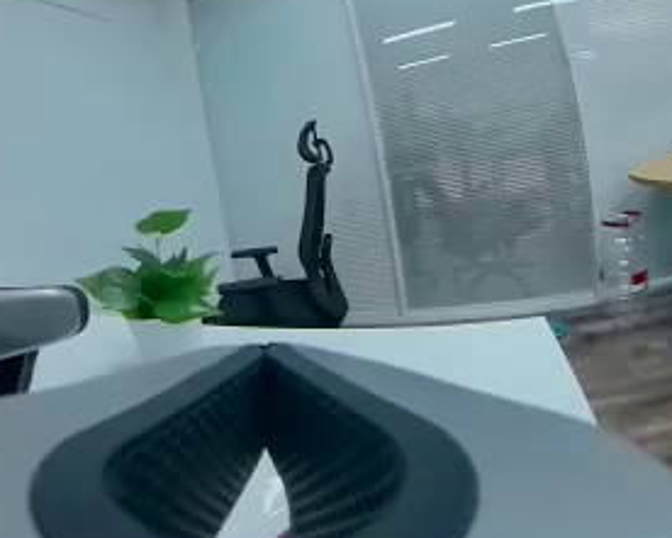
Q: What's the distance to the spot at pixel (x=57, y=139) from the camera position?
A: From the viewpoint of this photo, the spot at pixel (x=57, y=139) is 4.4 feet away.
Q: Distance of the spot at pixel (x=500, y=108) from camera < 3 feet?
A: no
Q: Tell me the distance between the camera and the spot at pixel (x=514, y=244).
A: Along the camera's viewing axis, the spot at pixel (x=514, y=244) is 6.2 feet out.
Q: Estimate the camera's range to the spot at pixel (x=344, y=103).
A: The distance from the camera to the spot at pixel (x=344, y=103) is 6.2 feet.
